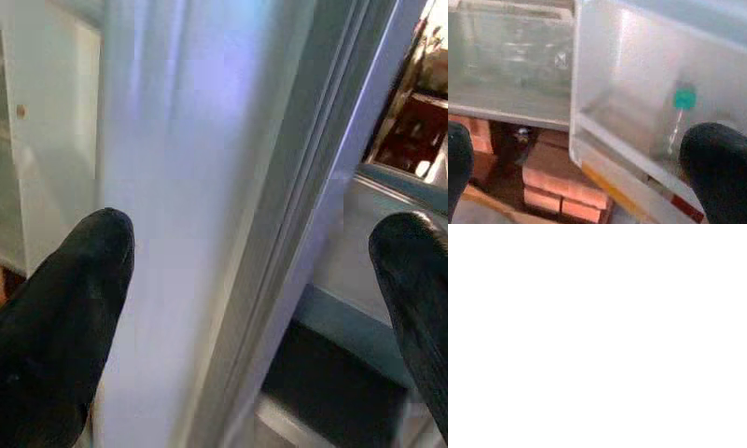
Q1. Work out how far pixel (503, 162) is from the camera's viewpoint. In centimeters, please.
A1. Close to 94 cm.

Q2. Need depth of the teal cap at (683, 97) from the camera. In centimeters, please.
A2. That's 48 cm.

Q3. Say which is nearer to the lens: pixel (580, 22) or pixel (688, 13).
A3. Pixel (688, 13) is closest.

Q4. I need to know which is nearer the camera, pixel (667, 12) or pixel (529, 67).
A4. That would be pixel (667, 12).

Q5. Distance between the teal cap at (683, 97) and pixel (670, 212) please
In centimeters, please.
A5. Around 17 cm.

